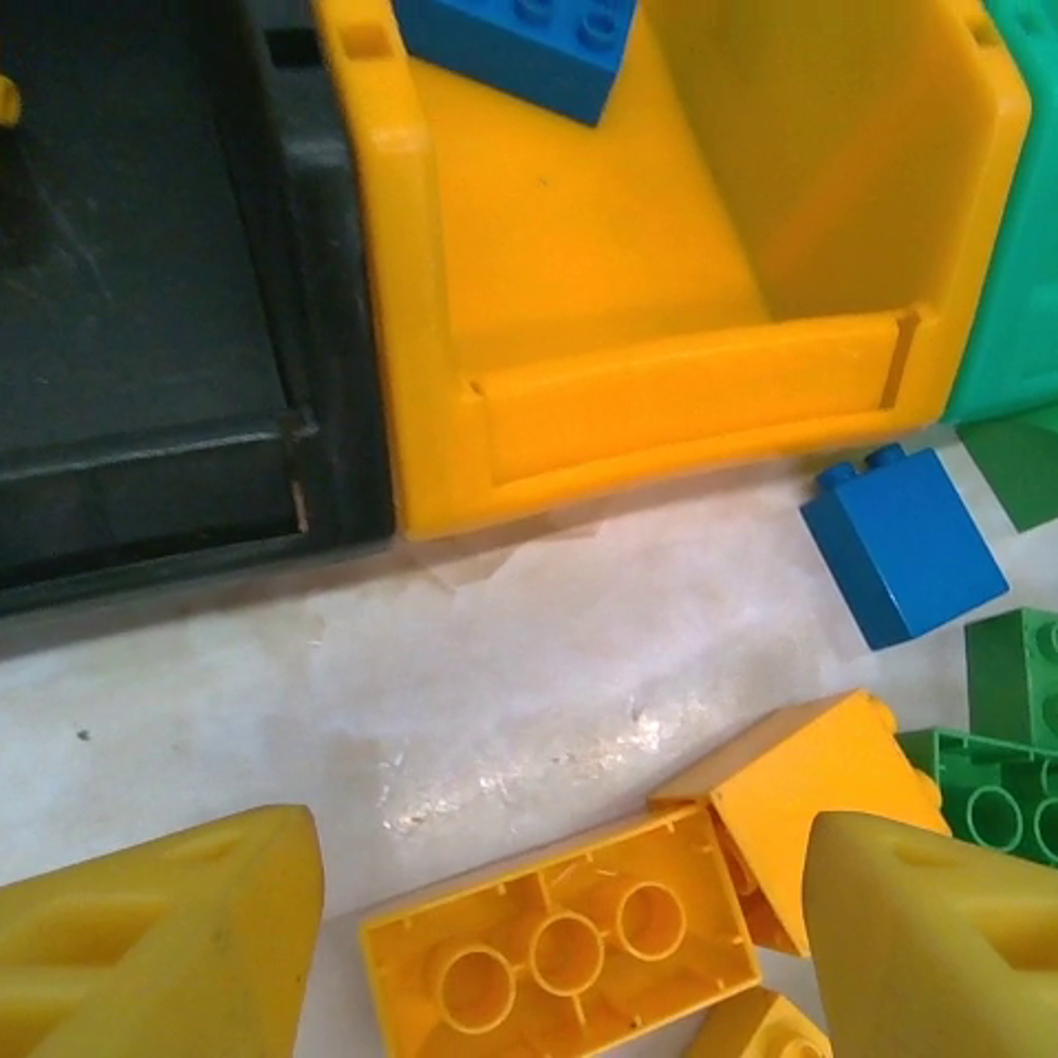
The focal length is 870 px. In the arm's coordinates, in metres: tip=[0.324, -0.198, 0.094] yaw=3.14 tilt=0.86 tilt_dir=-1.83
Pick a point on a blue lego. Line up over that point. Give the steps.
Blue lego: pixel (516, 45)
Spot straight below the gripper: (443, 860)
Gap right in the image ≈ 0.004 m
Gap up in the image ≈ 0.185 m
Image right, in the arm's axes = (cos(yaw), sin(yaw)) = (cos(3.14), sin(3.14)) = (-1.000, 0.002)
Image up, in the arm's axes = (-sin(yaw), cos(yaw)) = (-0.002, -1.000)
Move = gap right × image right + gap up × image up = 0.004 × (-1.000, 0.002) + 0.185 × (-0.002, -1.000) = (-0.004, -0.185) m
Target = tip + move = (0.324, -0.198) + (-0.004, -0.185) = (0.320, -0.383) m
Length of the move = √((-0.004)² + (-0.185)²) = 0.185 m
Lined up to begin with (within 0.02 m)? 0.185 ≥ 0.02, so no
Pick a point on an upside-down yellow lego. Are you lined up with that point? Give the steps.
Upside-down yellow lego: pixel (530, 970)
Spot straight below the gripper: (443, 860)
Gap right in the image ≈ 0.012 m
Gap up in the image ≈ -0.017 m
Image right, in the arm's axes = (cos(yaw), sin(yaw)) = (cos(3.14), sin(3.14)) = (-1.000, 0.002)
Image up, in the arm's axes = (-sin(yaw), cos(yaw)) = (-0.002, -1.000)
Move = gap right × image right + gap up × image up = 0.012 × (-1.000, 0.002) + (-0.017) × (-0.002, -1.000) = (-0.012, 0.017) m
Target = tip + move = (0.324, -0.198) + (-0.012, 0.017) = (0.312, -0.181) m
Length of the move = √((-0.012)² + 0.017²) = 0.021 m
Lined up (within 0.02 m)? 0.021 ≥ 0.02, so no
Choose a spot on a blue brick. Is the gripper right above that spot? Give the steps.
Blue brick: pixel (902, 541)
Spot straight below the gripper: (443, 860)
Gap right in the image ≈ 0.098 m
Gap up in the image ≈ 0.069 m
Image right, in the arm's axes = (cos(yaw), sin(yaw)) = (cos(3.14), sin(3.14)) = (-1.000, 0.002)
Image up, in the arm's axes = (-sin(yaw), cos(yaw)) = (-0.002, -1.000)
Move = gap right × image right + gap up × image up = 0.098 × (-1.000, 0.002) + 0.069 × (-0.002, -1.000) = (-0.098, -0.069) m
Target = tip + move = (0.324, -0.198) + (-0.098, -0.069) = (0.226, -0.267) m
Length of the move = √((-0.098)² + (-0.069)²) = 0.120 m
Lined up (within 0.02 m)? 0.120 ≥ 0.02, so no
